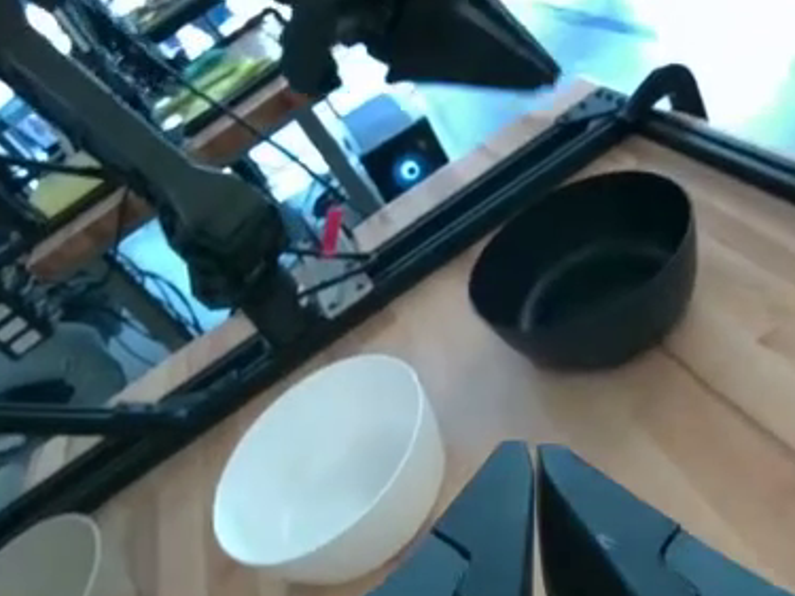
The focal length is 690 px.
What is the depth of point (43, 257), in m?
1.51
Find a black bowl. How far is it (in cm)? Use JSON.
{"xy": [586, 268], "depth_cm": 53.1}
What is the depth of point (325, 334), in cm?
63.6
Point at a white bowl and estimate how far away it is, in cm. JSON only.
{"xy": [331, 476], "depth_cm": 49.5}
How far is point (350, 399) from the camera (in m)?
0.49
